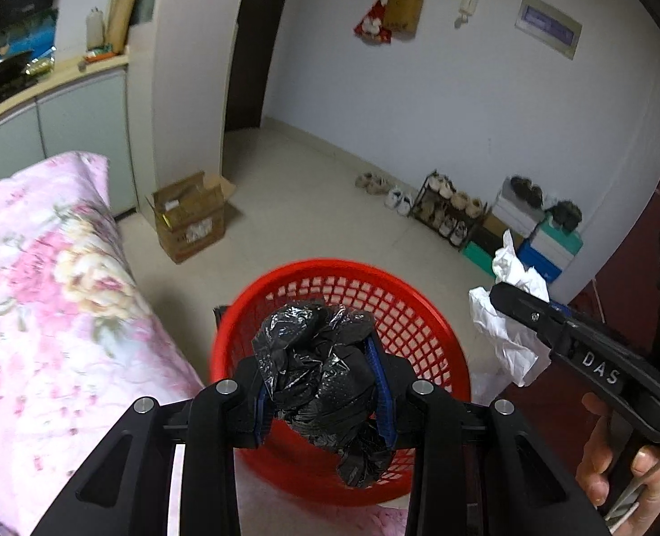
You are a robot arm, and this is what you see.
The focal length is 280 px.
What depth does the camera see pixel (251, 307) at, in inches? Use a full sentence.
Pixel (251, 307) lies at roughly 8.3 inches from the camera.
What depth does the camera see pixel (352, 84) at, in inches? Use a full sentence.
Pixel (352, 84) lies at roughly 63.6 inches from the camera.
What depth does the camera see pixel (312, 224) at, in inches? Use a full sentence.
Pixel (312, 224) lies at roughly 54.2 inches from the camera.
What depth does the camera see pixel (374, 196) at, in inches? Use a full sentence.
Pixel (374, 196) lies at roughly 68.1 inches from the camera.
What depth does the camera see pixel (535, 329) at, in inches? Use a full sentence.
Pixel (535, 329) lies at roughly 4.6 inches from the camera.
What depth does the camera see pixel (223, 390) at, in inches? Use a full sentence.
Pixel (223, 390) lies at roughly 2.8 inches from the camera.
